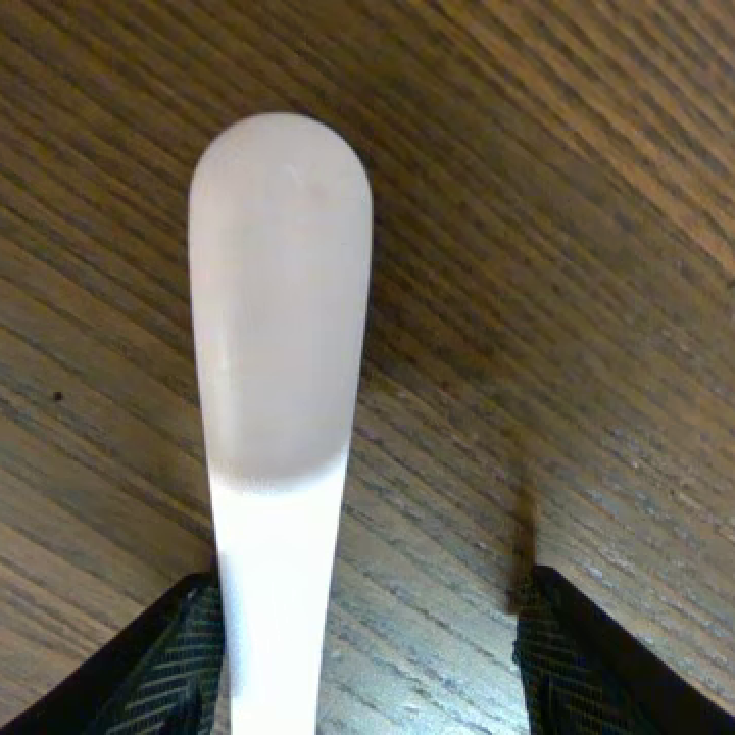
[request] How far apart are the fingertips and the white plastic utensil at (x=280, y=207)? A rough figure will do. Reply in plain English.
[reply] The white plastic utensil at (x=280, y=207) sits 6 centimetres from the gripper's fingertips.
